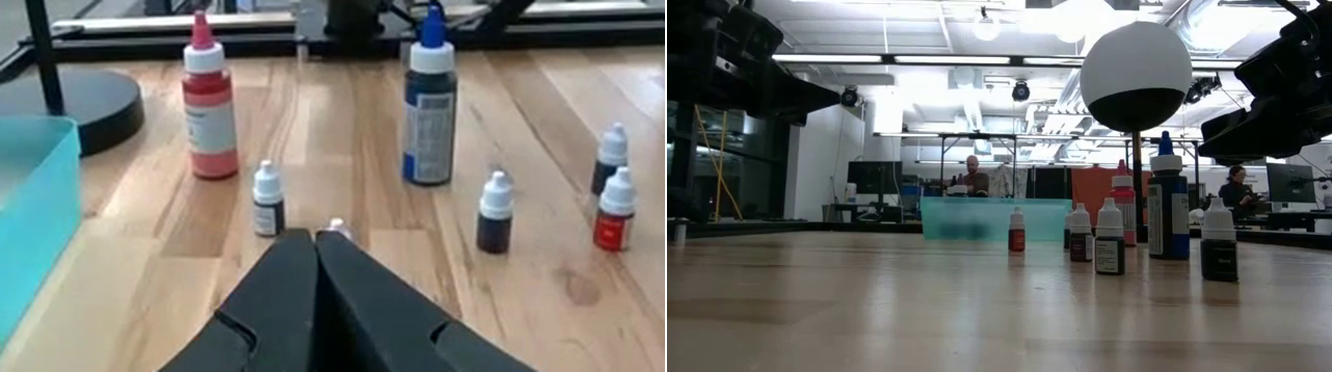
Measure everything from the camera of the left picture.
Q1. Estimate depth: the spot at (121,113). [mm]
A1. About 558mm

Q2. Checking: how far is the blue bottle at (428,97) from the tray at (1,146) (mm)?
A2. About 289mm

Q3. Distance of the blue bottle at (428,97) from the lens (mm)?
A3. About 454mm

Q4. For this image, determine the depth of the spot at (486,115). [mm]
A4. About 592mm

Q5. Quick sanity check: the tray at (1,146) more than 200mm out from the camera?
A5. Yes

Q6. The pink bottle at (209,97) from the spot at (339,93), distance (mm)?
A6. About 198mm

